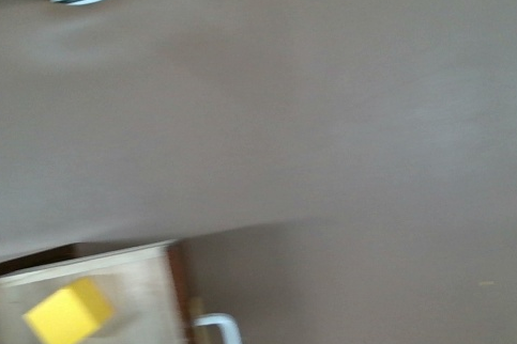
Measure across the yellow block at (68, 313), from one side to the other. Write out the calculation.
Actual span: about 5.0 cm
Edge pixels: (54, 292), (85, 337)
Apparent span = sqrt((85 - 54)^2 + (337 - 292)^2) = 55 px
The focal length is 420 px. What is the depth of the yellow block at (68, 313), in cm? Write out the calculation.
Distance from the camera = focal length * actual span / apparent span = 420 * 5.0 / 55 = 38.2 cm
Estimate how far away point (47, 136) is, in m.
0.534
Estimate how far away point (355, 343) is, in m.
0.528
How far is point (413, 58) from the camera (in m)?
0.491
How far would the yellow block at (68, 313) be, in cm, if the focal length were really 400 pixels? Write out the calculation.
Distance from the camera = focal length * actual span / apparent span = 400 * 5.0 / 55 = 36.4 cm
